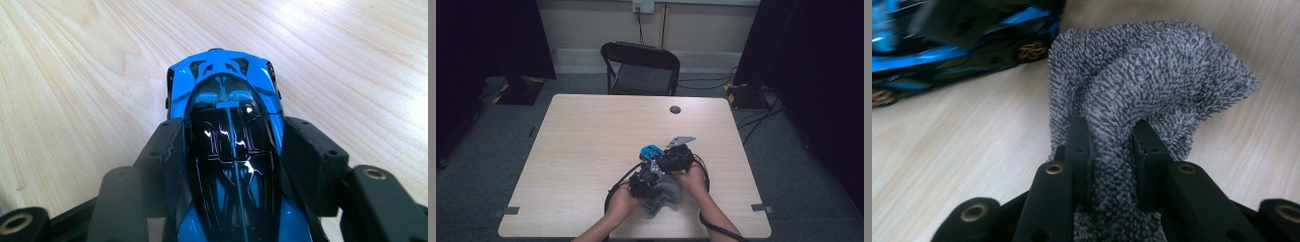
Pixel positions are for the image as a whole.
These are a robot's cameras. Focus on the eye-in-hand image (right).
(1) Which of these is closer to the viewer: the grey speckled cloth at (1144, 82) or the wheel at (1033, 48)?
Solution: The grey speckled cloth
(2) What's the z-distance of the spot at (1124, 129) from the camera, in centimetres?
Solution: Approx. 7.6 centimetres
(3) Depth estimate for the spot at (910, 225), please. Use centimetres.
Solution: Approx. 11.3 centimetres
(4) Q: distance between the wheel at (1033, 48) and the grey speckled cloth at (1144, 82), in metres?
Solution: Approx. 0.083 metres
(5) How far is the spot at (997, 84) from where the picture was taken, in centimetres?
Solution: Approx. 13.9 centimetres
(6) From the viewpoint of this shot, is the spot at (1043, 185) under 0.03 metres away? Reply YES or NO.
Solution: NO
